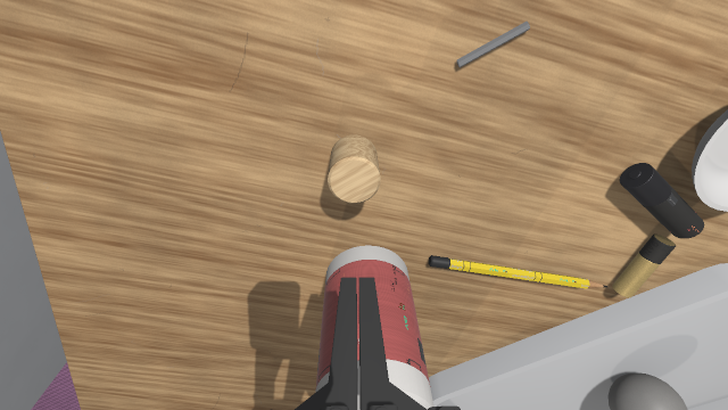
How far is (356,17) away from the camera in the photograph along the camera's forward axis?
176 millimetres

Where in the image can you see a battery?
[661, 201]

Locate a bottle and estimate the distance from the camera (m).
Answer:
(391,317), 0.200 m

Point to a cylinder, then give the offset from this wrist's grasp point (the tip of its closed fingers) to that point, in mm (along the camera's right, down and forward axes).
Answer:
[354,170], offset (-3, -48, 55)

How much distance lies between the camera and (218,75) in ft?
0.618

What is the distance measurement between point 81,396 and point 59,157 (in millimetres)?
261

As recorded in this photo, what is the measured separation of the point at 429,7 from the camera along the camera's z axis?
0.174 meters

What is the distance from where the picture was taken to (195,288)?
10.56 inches

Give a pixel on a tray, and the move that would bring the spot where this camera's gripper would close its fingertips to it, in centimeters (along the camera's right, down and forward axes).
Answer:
(592, 371), offset (21.6, 12.6, 20.6)

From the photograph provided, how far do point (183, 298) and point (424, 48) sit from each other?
24.6 cm

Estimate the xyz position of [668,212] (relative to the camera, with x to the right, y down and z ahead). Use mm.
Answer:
(189, 5, 221)

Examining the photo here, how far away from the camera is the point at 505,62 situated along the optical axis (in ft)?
0.619

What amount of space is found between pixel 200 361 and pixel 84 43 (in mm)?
258

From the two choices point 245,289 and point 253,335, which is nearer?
point 245,289

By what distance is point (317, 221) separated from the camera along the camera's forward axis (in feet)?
0.785

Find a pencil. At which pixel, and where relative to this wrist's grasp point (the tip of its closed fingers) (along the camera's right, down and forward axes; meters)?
[512,272], offset (0.110, 0.019, 0.131)

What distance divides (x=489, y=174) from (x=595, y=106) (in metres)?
0.068

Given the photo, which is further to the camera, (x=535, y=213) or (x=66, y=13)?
(x=535, y=213)

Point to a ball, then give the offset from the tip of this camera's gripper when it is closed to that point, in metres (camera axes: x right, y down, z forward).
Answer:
[643,394], offset (0.240, 0.131, 0.175)

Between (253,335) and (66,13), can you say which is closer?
(66,13)

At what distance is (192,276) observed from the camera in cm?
26.2

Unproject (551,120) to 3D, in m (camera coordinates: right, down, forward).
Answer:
(0.108, -0.049, 0.206)

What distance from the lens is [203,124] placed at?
202 millimetres
